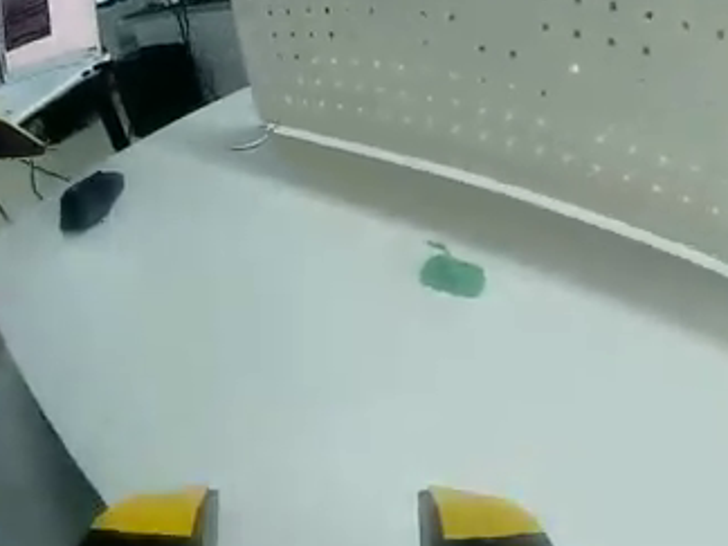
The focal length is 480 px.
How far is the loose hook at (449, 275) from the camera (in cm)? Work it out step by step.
Actual span ≈ 4.6 cm
Edges: (422, 264), (483, 289)
Apparent span = sqrt((483 - 422)^2 + (289 - 264)^2) = 66 px
Distance from the camera = focal length * actual span / apparent span = 480 * 4.6 / 66 = 33.5 cm
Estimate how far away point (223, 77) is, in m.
2.428
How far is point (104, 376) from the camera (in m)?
0.301
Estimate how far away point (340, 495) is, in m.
0.216
